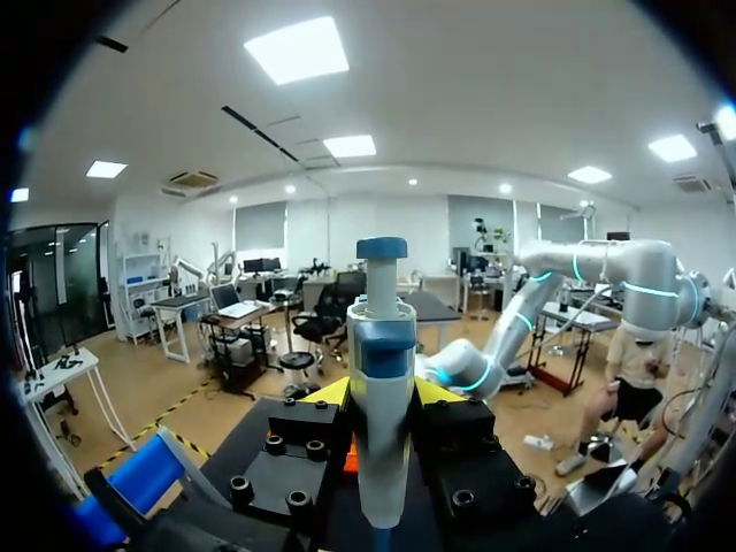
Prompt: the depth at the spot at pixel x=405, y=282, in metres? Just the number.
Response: 3.73

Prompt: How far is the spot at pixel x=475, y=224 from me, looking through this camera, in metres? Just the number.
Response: 2.14

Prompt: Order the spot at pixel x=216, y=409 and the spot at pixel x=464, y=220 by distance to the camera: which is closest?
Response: spot at pixel x=216, y=409

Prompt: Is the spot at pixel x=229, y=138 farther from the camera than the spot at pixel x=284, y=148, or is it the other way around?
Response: spot at pixel x=284, y=148

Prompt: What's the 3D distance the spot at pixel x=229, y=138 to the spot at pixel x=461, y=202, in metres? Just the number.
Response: 4.74

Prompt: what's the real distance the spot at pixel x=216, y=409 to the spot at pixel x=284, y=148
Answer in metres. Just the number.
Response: 3.06

